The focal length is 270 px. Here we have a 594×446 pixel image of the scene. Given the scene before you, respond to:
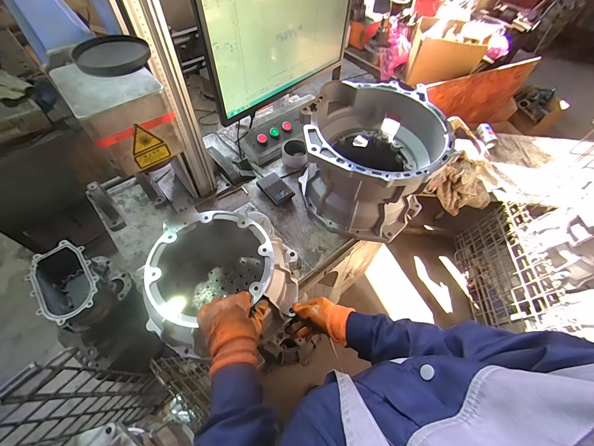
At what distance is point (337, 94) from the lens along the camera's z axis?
734 millimetres

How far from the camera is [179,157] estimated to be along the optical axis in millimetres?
657

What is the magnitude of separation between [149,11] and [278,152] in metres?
0.498

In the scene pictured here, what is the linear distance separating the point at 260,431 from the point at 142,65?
480 millimetres

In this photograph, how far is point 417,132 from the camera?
715 mm

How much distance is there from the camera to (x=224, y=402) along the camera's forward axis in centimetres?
35.8

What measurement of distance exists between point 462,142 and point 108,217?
1435mm

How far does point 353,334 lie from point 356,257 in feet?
1.883

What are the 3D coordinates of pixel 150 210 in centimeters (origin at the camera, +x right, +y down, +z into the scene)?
(-41.0, -3.4, 76.5)

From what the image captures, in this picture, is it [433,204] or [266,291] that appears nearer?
[266,291]

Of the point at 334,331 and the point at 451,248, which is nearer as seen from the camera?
the point at 334,331

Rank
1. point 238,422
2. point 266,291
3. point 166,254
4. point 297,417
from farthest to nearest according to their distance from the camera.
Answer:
point 166,254 → point 266,291 → point 238,422 → point 297,417

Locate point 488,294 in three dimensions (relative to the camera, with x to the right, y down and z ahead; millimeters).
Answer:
(890, 332, 1272)

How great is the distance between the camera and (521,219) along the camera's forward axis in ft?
3.869

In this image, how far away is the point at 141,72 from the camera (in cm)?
34.2

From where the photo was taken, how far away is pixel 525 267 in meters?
1.116

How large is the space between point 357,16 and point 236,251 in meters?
1.914

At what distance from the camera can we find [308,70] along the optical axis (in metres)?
0.750

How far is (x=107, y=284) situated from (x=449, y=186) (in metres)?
1.410

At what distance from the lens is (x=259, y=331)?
0.463m

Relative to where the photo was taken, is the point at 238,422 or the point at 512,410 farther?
the point at 238,422

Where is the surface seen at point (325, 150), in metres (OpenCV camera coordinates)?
(0.058, -0.150, 0.565)

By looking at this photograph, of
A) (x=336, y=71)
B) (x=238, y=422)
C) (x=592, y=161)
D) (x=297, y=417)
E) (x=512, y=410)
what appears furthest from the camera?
(x=336, y=71)
